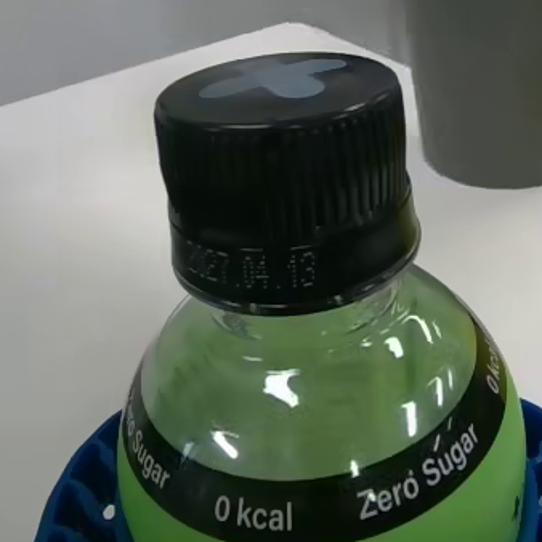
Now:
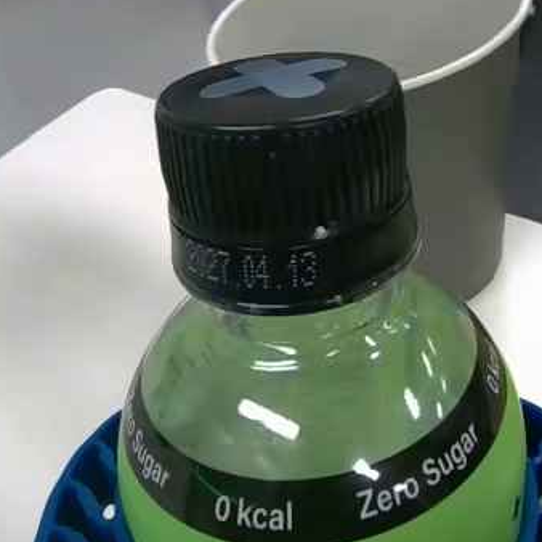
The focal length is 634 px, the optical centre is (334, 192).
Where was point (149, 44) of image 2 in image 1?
hidden
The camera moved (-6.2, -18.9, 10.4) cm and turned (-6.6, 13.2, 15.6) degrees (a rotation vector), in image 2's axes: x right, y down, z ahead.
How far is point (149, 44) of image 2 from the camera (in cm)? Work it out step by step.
Same point in image 1: hidden, so can't triangulate
Depth ≈ 193.7 cm
